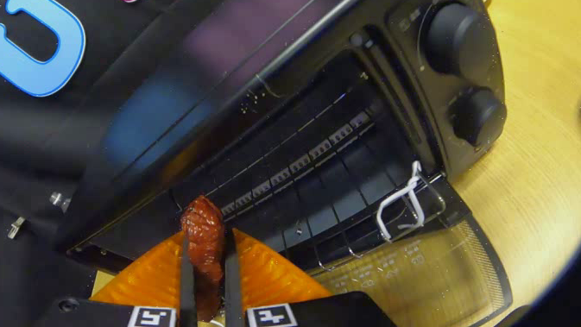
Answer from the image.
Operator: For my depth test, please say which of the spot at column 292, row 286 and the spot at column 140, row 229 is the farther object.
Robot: spot at column 140, row 229
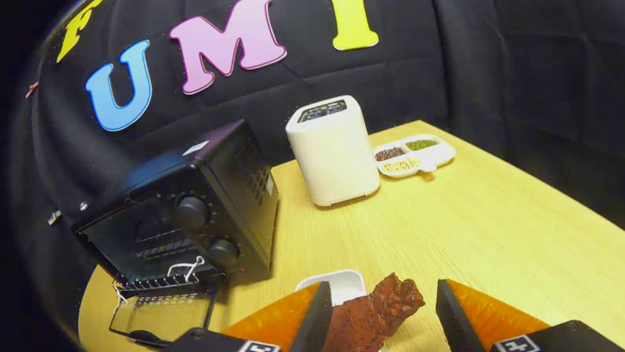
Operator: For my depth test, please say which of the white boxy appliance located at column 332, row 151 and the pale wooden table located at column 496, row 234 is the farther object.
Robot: white boxy appliance
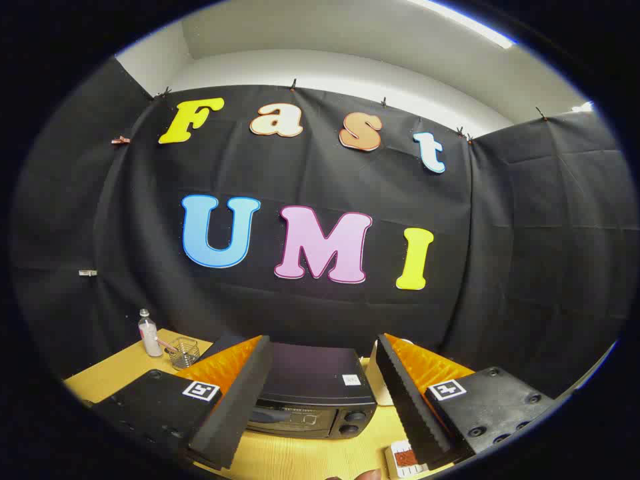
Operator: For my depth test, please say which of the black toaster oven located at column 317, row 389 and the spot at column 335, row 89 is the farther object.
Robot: spot at column 335, row 89
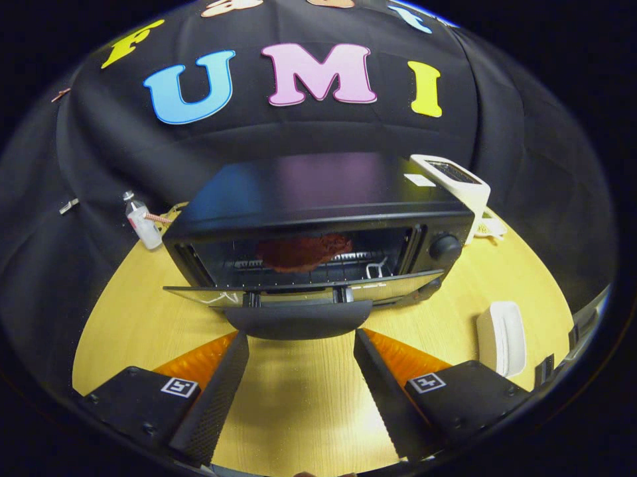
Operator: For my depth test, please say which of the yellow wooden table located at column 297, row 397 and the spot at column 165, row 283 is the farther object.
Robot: spot at column 165, row 283
